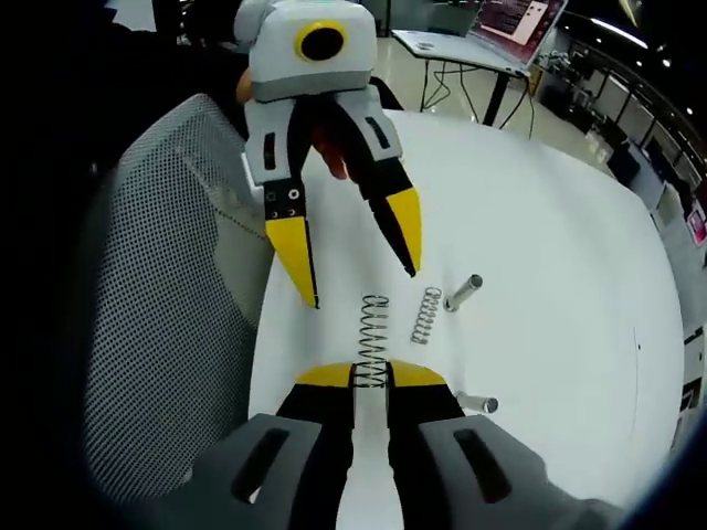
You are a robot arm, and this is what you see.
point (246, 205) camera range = 225 mm.
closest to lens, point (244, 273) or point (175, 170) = Point (175, 170).
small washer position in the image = Not in view.
